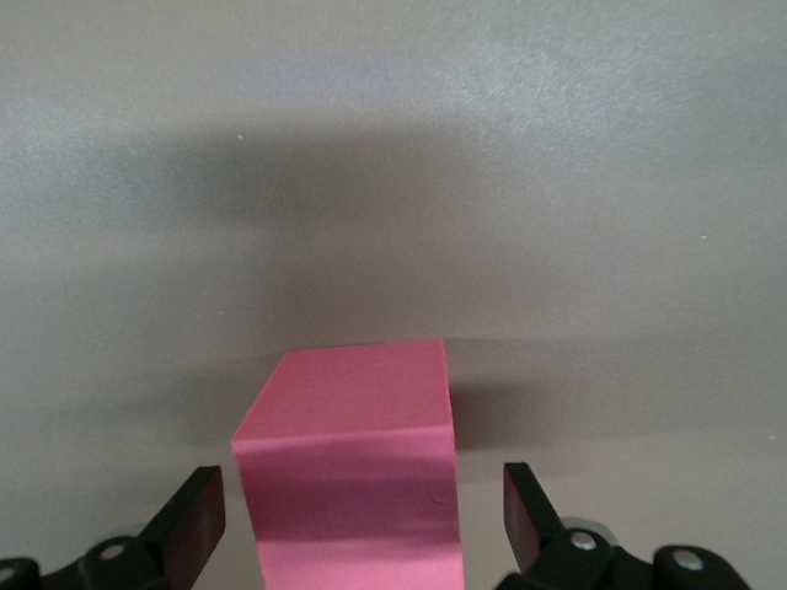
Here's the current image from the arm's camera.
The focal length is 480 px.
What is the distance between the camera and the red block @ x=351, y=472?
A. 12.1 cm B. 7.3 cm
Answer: A.
